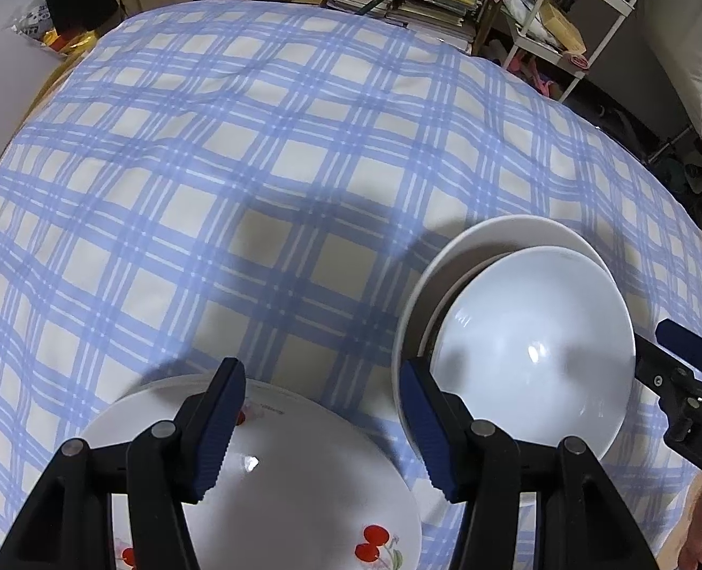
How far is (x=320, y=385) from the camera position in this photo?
6.55 inches

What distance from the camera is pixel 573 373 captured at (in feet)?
0.447

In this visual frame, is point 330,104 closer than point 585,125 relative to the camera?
Yes

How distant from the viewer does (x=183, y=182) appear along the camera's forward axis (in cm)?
18.1

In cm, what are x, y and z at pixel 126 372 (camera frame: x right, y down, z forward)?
(-12.9, 5.2, 15.5)

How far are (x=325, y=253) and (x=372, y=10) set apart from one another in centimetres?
88.1

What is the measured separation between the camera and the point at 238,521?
5.53 inches

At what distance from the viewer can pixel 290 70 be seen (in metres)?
0.220

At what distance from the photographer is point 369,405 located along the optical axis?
168mm

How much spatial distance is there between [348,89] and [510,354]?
0.212 meters

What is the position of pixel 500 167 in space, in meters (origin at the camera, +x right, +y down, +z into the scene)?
(0.114, -0.087, 0.219)

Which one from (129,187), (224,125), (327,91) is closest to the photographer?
(129,187)

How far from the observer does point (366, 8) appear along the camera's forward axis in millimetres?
600

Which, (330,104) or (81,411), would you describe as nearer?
(81,411)

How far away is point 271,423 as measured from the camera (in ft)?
0.465

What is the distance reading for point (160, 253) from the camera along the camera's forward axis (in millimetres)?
171

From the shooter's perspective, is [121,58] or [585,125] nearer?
[121,58]

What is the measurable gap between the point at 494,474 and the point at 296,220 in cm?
16.0

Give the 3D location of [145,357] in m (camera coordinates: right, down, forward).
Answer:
(-0.116, 0.042, 0.159)

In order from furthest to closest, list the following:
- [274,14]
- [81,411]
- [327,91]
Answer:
[274,14] > [327,91] > [81,411]

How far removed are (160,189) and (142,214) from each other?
20mm

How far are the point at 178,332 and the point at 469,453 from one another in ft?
0.517

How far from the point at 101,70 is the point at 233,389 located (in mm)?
354
